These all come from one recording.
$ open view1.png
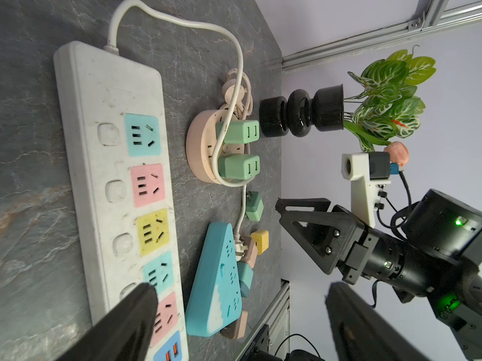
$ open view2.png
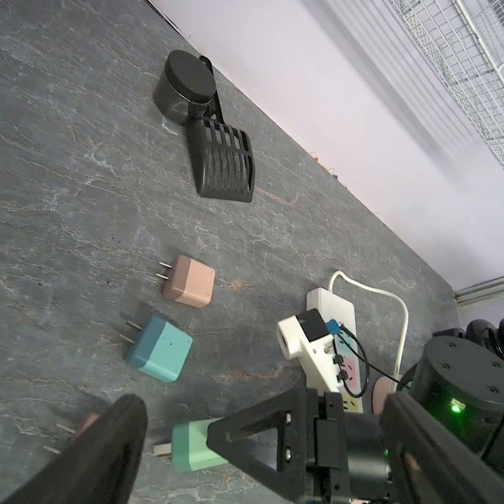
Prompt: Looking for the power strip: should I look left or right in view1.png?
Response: left

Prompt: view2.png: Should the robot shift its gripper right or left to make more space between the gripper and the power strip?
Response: left

